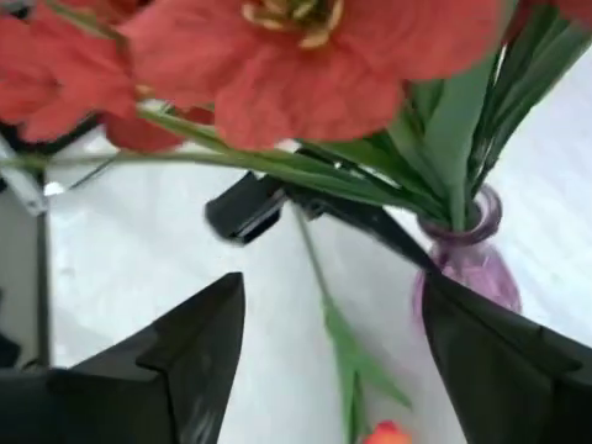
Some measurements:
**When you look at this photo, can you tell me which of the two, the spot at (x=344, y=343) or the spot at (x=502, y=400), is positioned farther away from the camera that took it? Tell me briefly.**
It's the spot at (x=344, y=343).

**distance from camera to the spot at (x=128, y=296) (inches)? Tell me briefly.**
About 16 inches from the camera.

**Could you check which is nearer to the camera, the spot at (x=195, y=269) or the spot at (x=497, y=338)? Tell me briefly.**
Going with the spot at (x=497, y=338).

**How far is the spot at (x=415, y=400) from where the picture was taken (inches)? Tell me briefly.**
It's about 11 inches away.

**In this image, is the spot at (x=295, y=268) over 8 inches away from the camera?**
Yes

